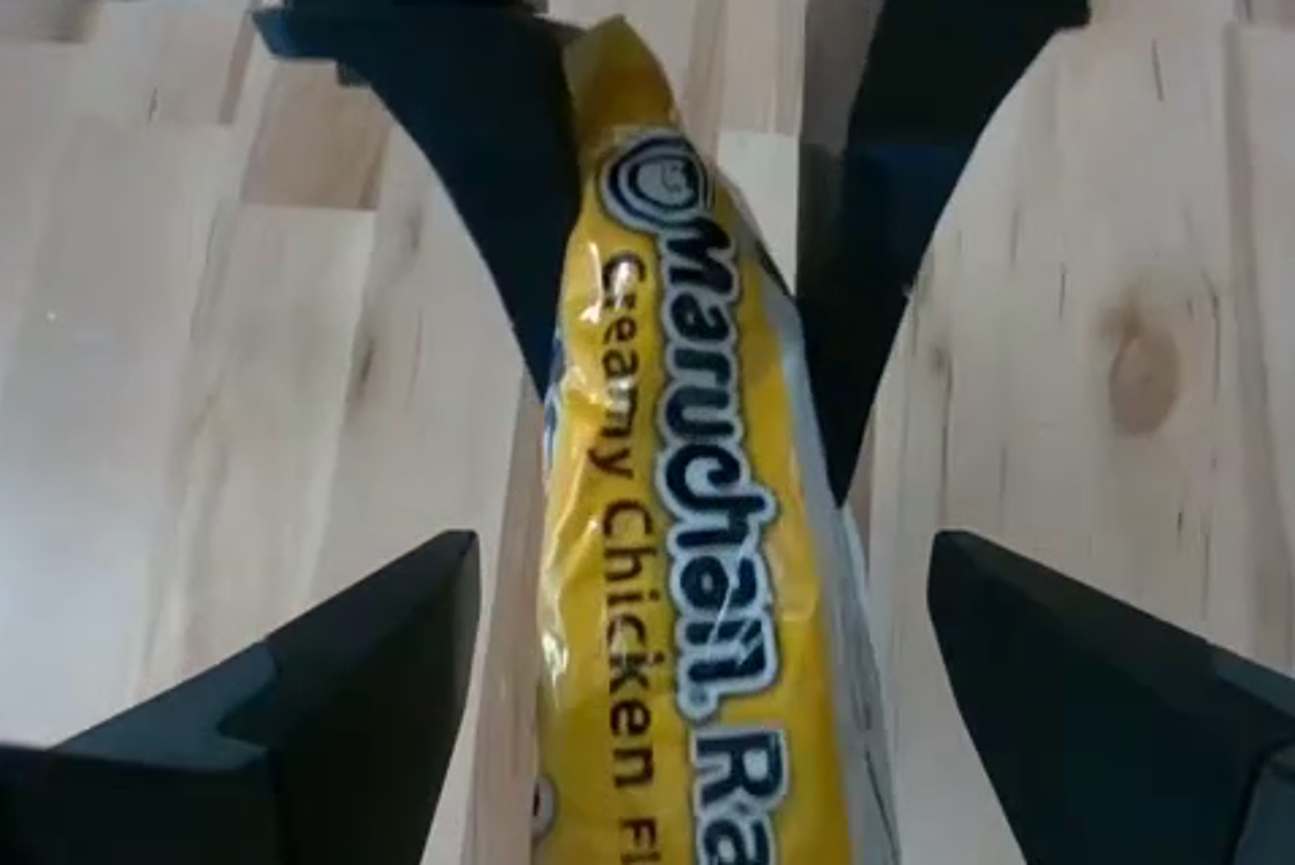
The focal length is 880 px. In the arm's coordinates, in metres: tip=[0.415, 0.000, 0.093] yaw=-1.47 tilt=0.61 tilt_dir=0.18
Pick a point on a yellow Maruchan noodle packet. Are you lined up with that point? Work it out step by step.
Yellow Maruchan noodle packet: at (713, 798)
Where the gripper would land if lowered vertically: (718, 575)
Gap right in the picture ~ -0.002 m
Gap up in the picture ~ -0.023 m
Picture right, in the arm's axes = (cos(yaw), sin(yaw)) = (cos(-1.47), sin(-1.47)) = (0.101, -0.995)
Picture up, in the arm's axes = (-sin(yaw), cos(yaw)) = (0.995, 0.101)
Move = gap right * picture right + gap up * picture up = -0.002 * (0.101, -0.995) + (-0.023) * (0.995, 0.101) = (-0.023, 0.000) m
New position = tip + move = (0.415, 0.000) + (-0.023, 0.000) = (0.392, 0.000) m
Distance to move = sqrt((-0.023)**2 + 0.000**2) = 0.023 m
Lined up (within 0.02 m)? 0.023 >= 0.02, so no
